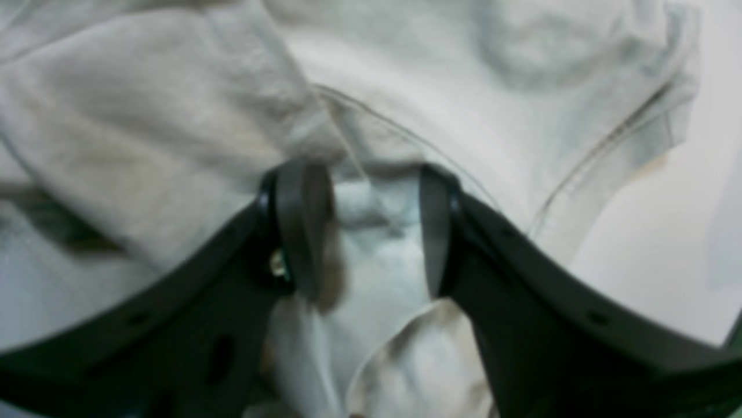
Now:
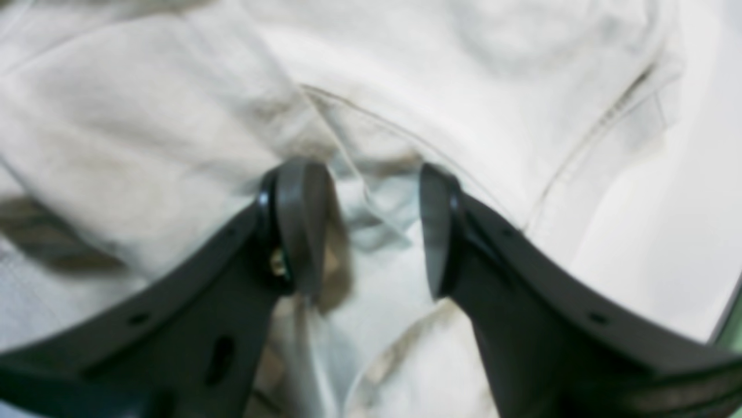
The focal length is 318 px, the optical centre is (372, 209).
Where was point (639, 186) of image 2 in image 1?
[703, 175]
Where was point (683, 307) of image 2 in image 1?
[728, 285]
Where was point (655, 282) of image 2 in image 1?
[707, 261]
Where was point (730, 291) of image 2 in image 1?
out of view
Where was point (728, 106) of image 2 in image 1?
out of view
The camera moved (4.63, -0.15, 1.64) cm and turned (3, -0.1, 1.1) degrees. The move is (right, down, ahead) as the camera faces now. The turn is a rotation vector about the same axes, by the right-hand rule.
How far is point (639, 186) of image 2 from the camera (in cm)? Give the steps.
Match in image 1: (703, 175)
Lens distortion: small
Without the rotation = (703, 175) rotated by (-3, 0.1, -1.1) degrees = (702, 185)
Disparity in x = 702 - 639 = 63 px
Pixels from centre = 702 - 372 = 330 px
Depth = (focal length * move right - pixels from centre * move ahead) / disparity = (318 * 4.63 - 330 * 1.64) / 63 = (1472.34 - 541.2) / 63 = 931.14 / 63 = 14.8 cm
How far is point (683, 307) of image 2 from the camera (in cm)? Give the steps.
Match in image 1: (728, 285)
Lens distortion: too large to triangulate
Depth by eye: about 15.5 cm
